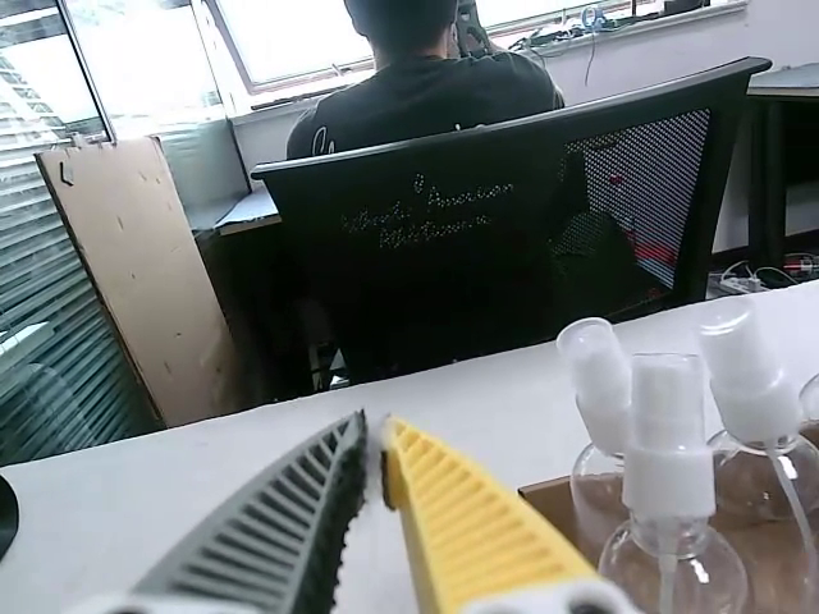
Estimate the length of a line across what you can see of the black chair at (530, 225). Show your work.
True size ≈ 44.4 cm
Endpoints: (310, 275), (722, 183)
Apparent size = √((722 − 310)² + (275 − 183)²) = 422 px
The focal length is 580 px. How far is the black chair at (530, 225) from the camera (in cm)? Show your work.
Depth = focal length × true size ÷ apparent size = 580 × 44.4 ÷ 422 = 61.0 cm
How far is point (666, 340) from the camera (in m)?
0.453
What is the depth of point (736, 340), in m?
0.170
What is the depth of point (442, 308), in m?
0.657
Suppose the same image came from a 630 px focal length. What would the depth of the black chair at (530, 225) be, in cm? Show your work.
Depth = focal length × true size ÷ apparent size = 630 × 44.4 ÷ 422 = 66.3 cm
